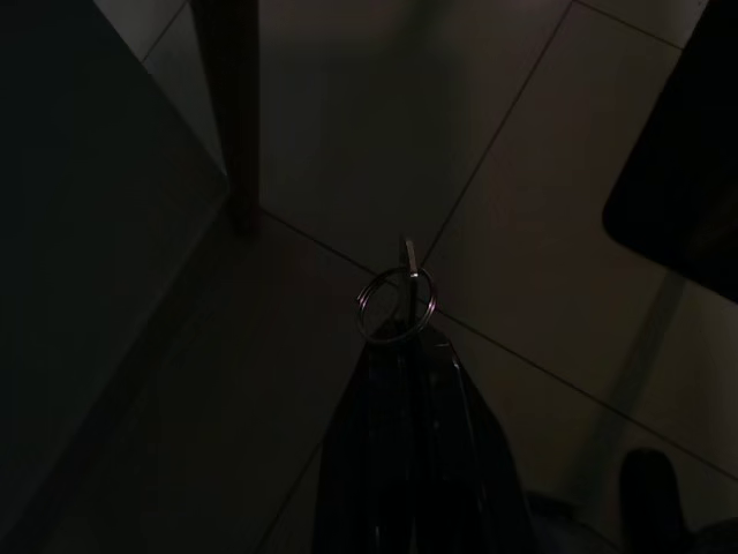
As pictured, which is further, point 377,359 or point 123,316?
point 123,316

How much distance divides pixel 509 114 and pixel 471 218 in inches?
7.58

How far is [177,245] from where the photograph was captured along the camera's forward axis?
0.565m

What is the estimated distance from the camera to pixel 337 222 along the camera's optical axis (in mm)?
697

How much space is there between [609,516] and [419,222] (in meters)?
0.483

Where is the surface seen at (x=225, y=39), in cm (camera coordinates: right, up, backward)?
(-10.8, 17.7, -34.0)

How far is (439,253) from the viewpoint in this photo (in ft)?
2.251

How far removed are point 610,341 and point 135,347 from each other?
65.5 centimetres

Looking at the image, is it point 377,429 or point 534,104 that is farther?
point 534,104

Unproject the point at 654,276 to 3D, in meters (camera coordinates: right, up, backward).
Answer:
(0.420, 0.001, -0.673)

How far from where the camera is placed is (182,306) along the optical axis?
0.666 meters

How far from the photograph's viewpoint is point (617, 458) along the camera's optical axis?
62.5cm

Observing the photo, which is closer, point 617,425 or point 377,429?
point 377,429

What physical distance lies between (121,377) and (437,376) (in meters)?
0.625

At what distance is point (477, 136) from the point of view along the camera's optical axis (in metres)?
0.732

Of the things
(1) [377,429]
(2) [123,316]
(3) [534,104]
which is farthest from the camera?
(3) [534,104]

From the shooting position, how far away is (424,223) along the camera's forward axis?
0.697 meters

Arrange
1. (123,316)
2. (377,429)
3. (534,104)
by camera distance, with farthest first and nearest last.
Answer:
(534,104) > (123,316) > (377,429)

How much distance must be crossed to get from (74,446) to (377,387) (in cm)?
64.5

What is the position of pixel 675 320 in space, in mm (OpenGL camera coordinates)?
(443, -62, -660)

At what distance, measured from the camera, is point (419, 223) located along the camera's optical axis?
2.286 feet

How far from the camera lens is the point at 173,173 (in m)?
0.491

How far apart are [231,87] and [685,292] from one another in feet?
2.201
